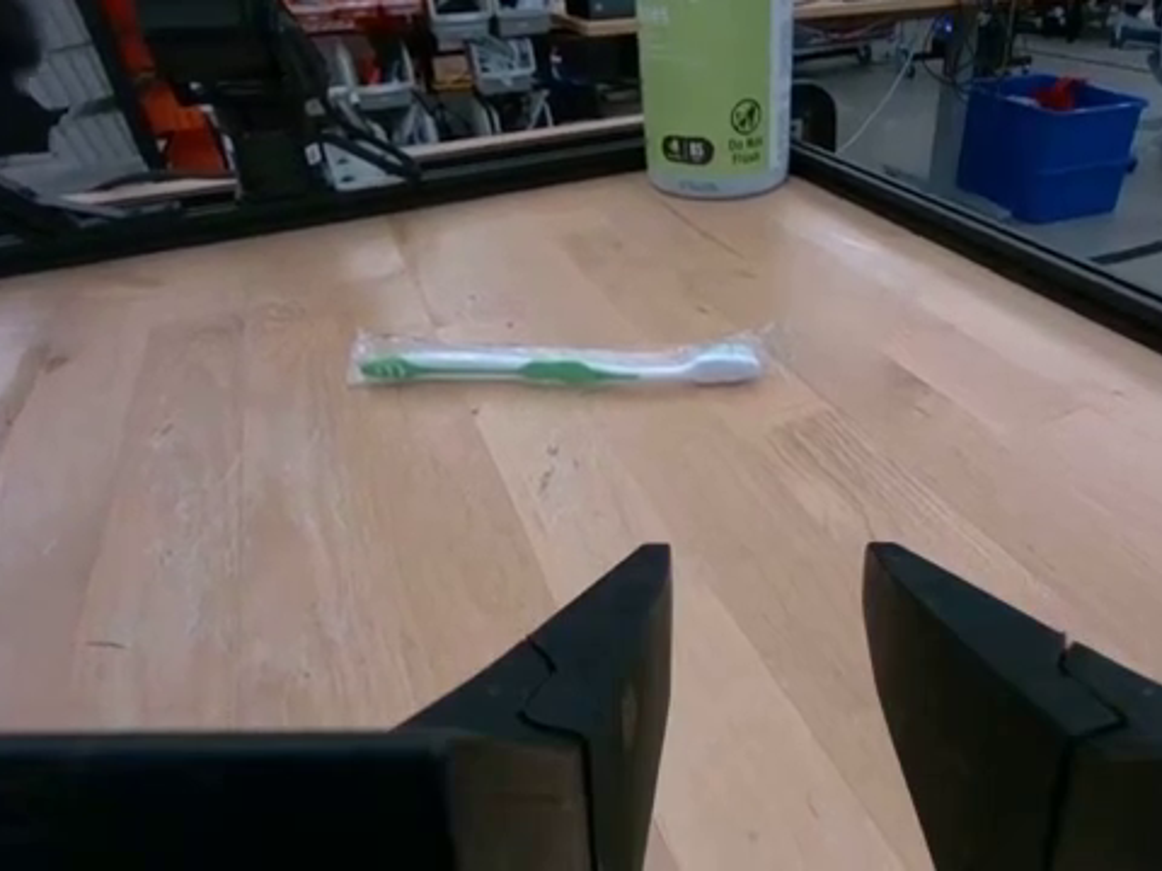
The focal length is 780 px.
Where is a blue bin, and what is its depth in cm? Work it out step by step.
Position in the image: (1044, 158)
Endpoints: (963, 132), (1126, 167)
Span in the image = √((1126 - 963)² + (167 - 132)²) = 167 px
Physical span ≈ 55.2 cm
Distance = focal length × physical span / span in the image = 780 × 55.2 / 167 = 257.8 cm
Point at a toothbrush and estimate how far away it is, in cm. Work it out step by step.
Position in the image: (717, 364)
Endpoints: (359, 362), (761, 362)
Span in the image = 761 - 359 = 402 px
Physical span ≈ 19.1 cm
Distance = focal length × physical span / span in the image = 780 × 19.1 / 402 = 37.1 cm
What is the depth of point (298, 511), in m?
0.29
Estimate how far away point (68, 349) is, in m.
0.40
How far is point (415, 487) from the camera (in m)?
0.30
